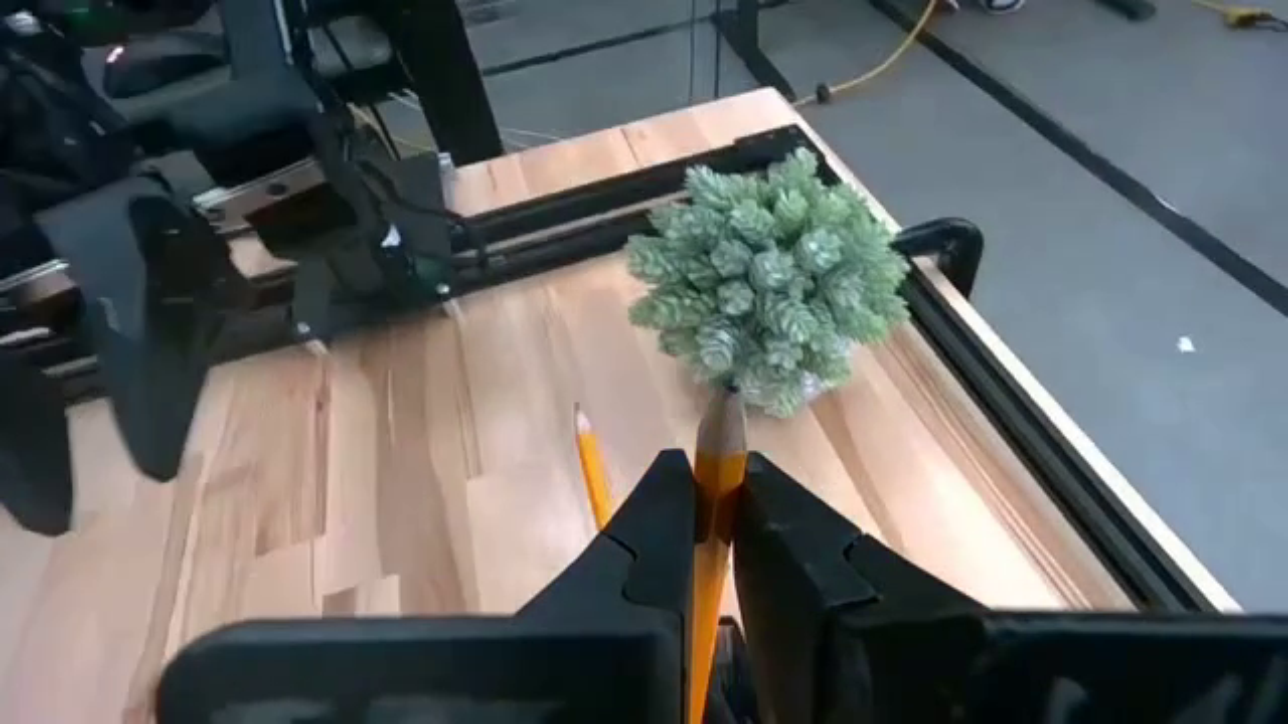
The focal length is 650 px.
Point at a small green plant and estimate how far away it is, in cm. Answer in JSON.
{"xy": [771, 270], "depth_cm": 32.5}
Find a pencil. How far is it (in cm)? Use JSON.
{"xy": [721, 431], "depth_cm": 9.4}
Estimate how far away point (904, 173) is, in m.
1.846
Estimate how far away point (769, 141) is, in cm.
57.9
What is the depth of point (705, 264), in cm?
34.7
